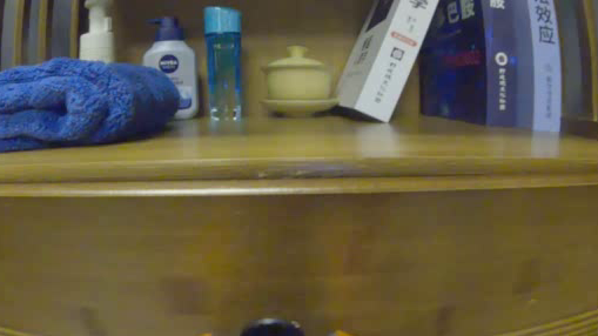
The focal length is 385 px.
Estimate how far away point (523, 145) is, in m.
0.189
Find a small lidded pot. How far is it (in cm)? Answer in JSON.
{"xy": [296, 80], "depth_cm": 36.7}
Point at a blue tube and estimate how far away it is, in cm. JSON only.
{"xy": [221, 63], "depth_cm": 38.5}
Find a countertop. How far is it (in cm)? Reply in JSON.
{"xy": [278, 155], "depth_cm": 15.1}
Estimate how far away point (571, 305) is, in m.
0.151
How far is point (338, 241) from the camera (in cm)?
13.9
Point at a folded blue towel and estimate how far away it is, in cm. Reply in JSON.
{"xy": [45, 106], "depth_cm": 18.9}
